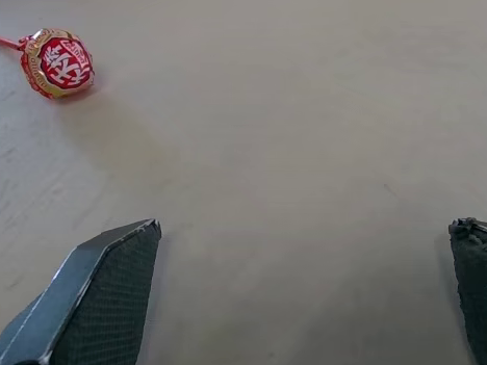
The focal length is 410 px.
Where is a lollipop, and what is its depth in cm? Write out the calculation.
Position in the image: (58, 61)
Edge pixels: (25, 75), (72, 35)
Size in pixels = √((72 − 25)² + (75 − 35)²) = 62 px
Physical size ≈ 2.4 cm
Depth = focal length × physical size / size in pixels = 410 × 2.4 / 62 = 15.9 cm
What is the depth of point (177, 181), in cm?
12.7
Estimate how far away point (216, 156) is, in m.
0.133
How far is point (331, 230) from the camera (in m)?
0.112
